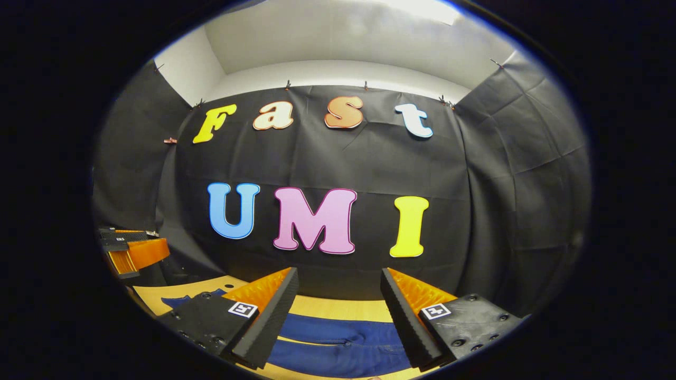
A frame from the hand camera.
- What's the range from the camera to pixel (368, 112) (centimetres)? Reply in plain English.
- Looks like 83.0 centimeters.
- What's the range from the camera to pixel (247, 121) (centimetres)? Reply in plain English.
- Looks like 78.5 centimeters.
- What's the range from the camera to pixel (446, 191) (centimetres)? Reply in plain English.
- Looks like 71.5 centimeters.
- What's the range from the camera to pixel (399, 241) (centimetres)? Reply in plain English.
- Looks like 66.4 centimeters.
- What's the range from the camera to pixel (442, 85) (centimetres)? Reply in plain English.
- Looks like 94.7 centimeters.
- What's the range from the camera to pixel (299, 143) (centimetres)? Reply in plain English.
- Looks like 78.1 centimeters.
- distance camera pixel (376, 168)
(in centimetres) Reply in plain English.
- The camera is 75.2 centimeters from pixel (376, 168).
